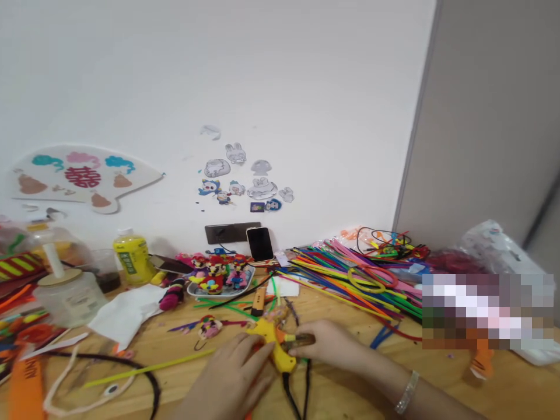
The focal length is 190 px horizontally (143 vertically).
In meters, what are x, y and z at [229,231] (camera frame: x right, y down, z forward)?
(-0.159, 0.090, 0.605)

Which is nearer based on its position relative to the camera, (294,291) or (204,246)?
(294,291)

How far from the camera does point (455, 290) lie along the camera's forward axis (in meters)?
0.38

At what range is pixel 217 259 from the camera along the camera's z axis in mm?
446

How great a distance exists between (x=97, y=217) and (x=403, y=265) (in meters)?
0.86

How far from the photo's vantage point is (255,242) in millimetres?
604

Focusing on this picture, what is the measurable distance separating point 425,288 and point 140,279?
2.416ft

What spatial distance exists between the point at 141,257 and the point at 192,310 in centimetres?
23.6

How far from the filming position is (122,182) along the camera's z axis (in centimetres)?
51.7

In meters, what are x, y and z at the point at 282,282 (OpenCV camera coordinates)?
(0.007, 0.250, 0.485)

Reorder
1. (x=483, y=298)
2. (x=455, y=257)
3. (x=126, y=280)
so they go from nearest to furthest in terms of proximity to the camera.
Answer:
(x=483, y=298) → (x=455, y=257) → (x=126, y=280)

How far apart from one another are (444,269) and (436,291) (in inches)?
3.65

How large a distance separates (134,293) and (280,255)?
1.264 ft

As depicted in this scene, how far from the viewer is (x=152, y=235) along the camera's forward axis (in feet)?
1.95

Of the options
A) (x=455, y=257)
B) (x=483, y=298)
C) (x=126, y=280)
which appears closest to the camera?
(x=483, y=298)

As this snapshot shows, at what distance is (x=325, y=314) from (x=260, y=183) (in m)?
0.47

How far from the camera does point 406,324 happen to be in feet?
1.14

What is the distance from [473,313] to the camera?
35.7 cm

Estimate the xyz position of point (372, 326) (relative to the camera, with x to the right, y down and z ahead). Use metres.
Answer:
(0.180, 0.299, 0.351)

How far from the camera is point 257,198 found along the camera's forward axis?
0.59 metres

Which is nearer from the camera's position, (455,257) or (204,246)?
(455,257)

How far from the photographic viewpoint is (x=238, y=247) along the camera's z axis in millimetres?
667

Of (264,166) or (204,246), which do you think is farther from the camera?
(204,246)
